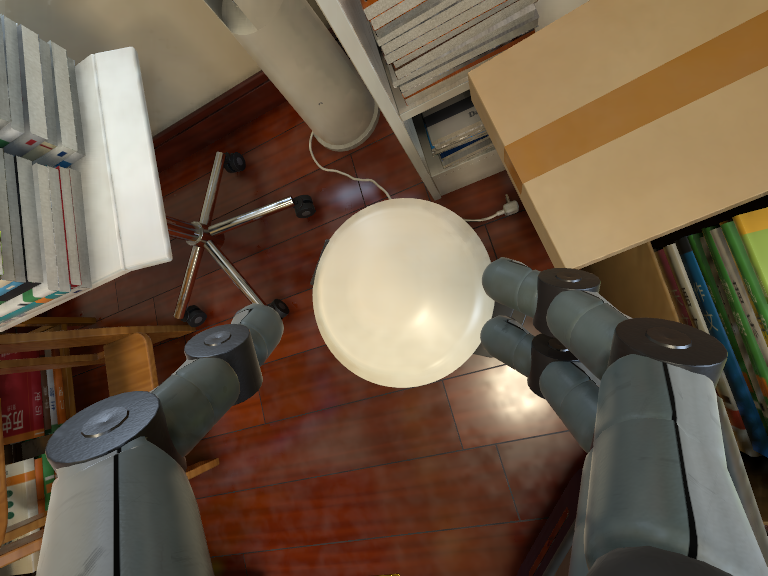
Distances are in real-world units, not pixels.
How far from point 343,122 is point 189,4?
366 mm

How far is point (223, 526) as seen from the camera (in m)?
0.934

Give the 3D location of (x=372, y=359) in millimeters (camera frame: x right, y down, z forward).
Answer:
(-15, 90, 437)

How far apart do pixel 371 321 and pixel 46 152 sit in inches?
21.83

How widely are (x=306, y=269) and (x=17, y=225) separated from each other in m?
0.538

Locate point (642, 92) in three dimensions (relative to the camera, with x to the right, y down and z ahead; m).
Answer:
(0.240, -0.182, 0.322)

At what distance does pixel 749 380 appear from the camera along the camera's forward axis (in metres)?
0.403

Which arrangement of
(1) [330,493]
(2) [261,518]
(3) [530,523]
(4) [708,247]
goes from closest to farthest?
(4) [708,247], (3) [530,523], (1) [330,493], (2) [261,518]

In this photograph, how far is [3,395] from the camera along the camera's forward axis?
3.340 ft

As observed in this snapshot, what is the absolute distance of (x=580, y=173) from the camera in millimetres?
334

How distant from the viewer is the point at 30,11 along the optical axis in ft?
2.088

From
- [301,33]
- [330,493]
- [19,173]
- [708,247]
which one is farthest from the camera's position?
[330,493]

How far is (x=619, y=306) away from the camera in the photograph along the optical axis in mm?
537

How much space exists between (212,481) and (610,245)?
3.600 ft

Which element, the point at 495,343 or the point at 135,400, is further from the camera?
the point at 495,343

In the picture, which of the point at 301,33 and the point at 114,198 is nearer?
the point at 114,198

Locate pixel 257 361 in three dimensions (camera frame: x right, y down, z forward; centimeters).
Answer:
(-4.0, 2.3, 10.9)

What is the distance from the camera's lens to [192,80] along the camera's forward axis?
0.859m

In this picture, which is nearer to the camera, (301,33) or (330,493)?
(301,33)

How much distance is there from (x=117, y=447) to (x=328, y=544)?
96.6 cm

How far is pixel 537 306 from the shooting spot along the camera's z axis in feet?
0.339

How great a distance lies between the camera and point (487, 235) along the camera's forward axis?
772 mm

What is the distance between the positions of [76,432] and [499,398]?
0.759 metres
